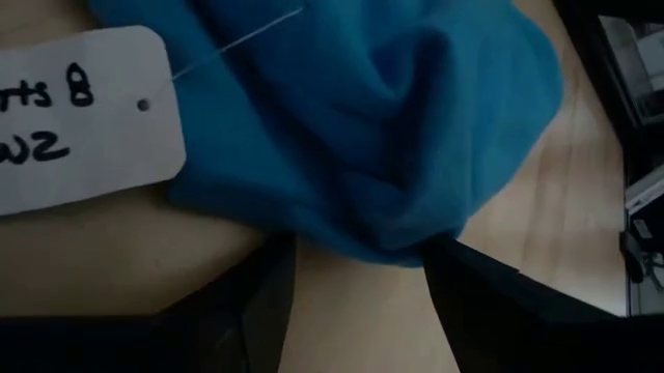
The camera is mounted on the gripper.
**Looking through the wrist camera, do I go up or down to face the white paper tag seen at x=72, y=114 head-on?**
up

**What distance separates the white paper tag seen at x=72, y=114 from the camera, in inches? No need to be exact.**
3

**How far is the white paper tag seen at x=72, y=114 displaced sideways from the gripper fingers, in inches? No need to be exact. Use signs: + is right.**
-3

